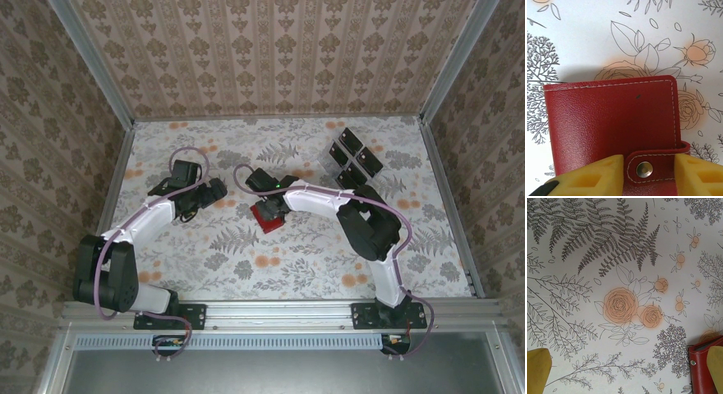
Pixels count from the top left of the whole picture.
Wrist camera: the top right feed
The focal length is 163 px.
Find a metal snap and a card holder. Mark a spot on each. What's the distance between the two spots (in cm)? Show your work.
Metal snap: at (645, 169), depth ≈ 8.9 cm
Card holder: at (609, 124), depth ≈ 9.0 cm
Offset across the image ≈ 3.1 cm
Depth offset = 9.0 - 8.9 = 0.1 cm
Distance = √(offset across the image² + depth offset²) = √(3.1² + 0.1²) = 3.1 cm
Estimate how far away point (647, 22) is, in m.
0.103
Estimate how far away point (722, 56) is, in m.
0.107
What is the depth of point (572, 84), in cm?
8.8
